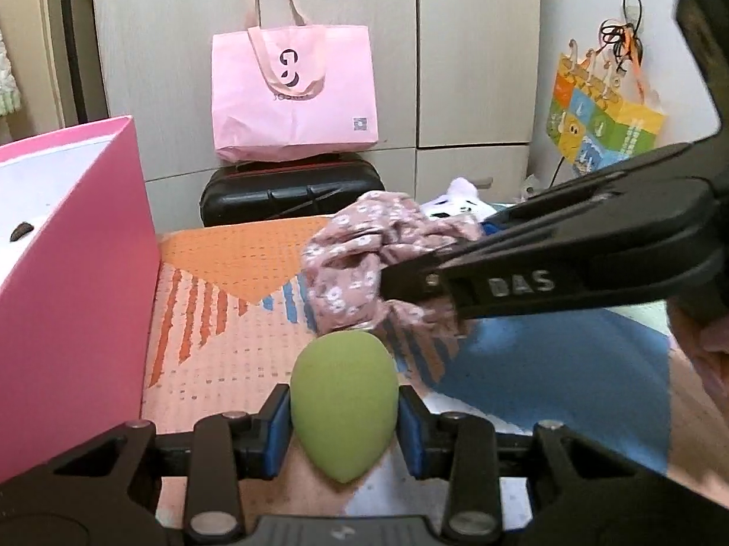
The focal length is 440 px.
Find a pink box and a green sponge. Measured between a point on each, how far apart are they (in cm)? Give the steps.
Pink box: pixel (50, 369), depth ≈ 10.7 cm
Green sponge: pixel (343, 385), depth ≈ 13.6 cm
Offset in the image plane ≈ 8.5 cm
Depth offset = 13.6 - 10.7 = 2.9 cm
Distance = √(offset in the image plane² + depth offset²) = √(8.5² + 2.9²) = 9.0 cm
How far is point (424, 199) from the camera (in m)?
1.123
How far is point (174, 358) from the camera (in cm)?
22.7
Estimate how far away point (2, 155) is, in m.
0.236
